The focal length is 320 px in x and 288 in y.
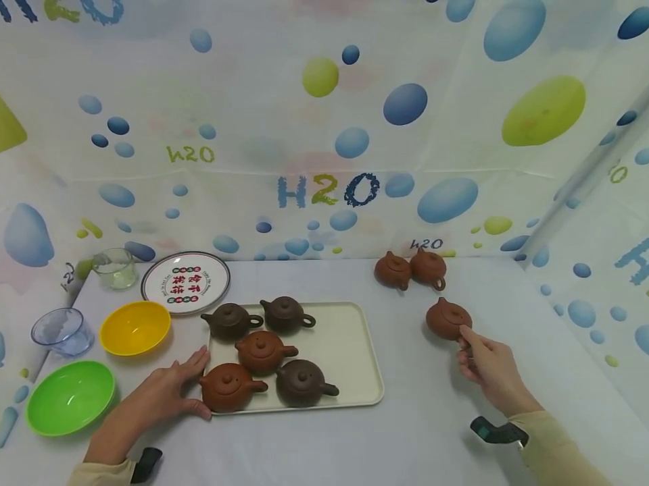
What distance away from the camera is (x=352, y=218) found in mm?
690

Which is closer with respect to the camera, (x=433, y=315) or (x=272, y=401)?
(x=272, y=401)

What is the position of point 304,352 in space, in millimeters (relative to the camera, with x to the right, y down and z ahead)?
(-37, 221, 587)

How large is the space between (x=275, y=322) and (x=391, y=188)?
0.363m

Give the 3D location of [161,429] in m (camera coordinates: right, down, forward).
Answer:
(-0.240, 0.305, 0.459)

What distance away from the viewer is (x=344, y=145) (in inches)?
21.83

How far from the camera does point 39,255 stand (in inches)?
20.90

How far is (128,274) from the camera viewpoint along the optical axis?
24.45 inches

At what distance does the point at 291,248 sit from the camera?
73.9cm

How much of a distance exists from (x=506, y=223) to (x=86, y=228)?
34.71 inches

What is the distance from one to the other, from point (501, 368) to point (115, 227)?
2.435ft

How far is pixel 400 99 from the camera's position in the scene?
51.3 cm

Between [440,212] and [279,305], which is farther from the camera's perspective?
[440,212]

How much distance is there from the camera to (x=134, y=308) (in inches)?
21.87

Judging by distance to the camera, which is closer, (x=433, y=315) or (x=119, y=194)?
(x=119, y=194)

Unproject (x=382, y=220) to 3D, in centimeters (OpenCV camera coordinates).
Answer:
(12.4, -5.3, 70.7)

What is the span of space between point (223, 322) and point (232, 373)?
0.101m

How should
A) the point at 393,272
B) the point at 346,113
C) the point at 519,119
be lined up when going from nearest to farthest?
the point at 346,113 → the point at 519,119 → the point at 393,272

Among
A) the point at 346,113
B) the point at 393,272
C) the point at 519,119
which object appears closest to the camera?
the point at 346,113

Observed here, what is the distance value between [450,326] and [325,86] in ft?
1.634

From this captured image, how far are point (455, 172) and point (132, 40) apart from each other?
1.855ft

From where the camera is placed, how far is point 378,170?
1.987 feet

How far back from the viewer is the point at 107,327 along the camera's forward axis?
528mm
